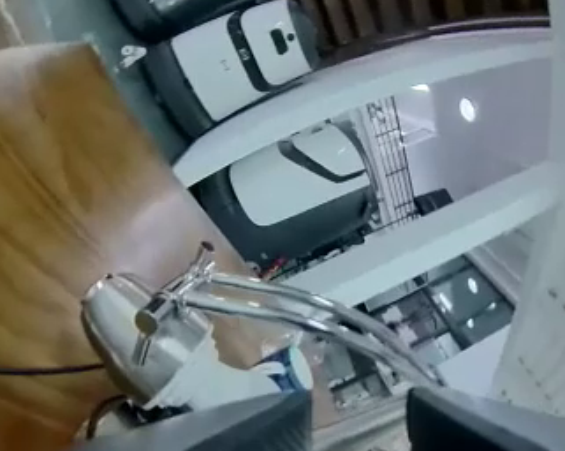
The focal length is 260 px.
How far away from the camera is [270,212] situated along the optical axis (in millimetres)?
1546

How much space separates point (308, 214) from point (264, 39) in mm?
1098

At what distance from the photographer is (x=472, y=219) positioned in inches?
48.37

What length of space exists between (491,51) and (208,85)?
1.59 m

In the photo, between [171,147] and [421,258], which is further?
[171,147]

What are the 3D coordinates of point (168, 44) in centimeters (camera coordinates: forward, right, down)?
(151.3, -74.4, -109.7)

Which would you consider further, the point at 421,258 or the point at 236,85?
the point at 236,85

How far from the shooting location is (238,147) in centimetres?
119.9

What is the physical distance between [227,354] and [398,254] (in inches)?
45.19

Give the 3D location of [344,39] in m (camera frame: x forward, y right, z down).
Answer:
(2.115, 0.456, -1.672)

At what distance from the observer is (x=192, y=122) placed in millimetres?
1692

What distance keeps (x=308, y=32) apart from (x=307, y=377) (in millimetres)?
1863

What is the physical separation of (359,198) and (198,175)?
910mm

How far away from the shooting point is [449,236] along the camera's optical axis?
124.3 centimetres

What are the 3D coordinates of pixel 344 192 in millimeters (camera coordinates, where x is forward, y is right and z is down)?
(1539, 356, -198)

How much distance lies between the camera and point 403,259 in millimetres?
1284

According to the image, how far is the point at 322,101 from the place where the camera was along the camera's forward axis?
3.642ft

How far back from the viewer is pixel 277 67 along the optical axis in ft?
5.31

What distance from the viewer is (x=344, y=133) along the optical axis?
1.53m

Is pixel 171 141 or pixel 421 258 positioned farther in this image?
pixel 171 141

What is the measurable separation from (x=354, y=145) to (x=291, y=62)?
2.279ft
